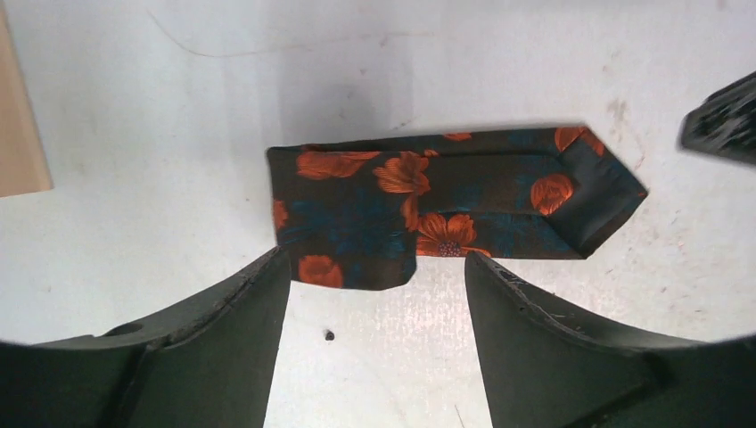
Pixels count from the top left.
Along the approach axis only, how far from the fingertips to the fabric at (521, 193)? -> 6.4 cm
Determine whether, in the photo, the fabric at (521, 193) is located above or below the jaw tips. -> above
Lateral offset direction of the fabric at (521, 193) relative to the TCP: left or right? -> right
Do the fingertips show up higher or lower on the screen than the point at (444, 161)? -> lower
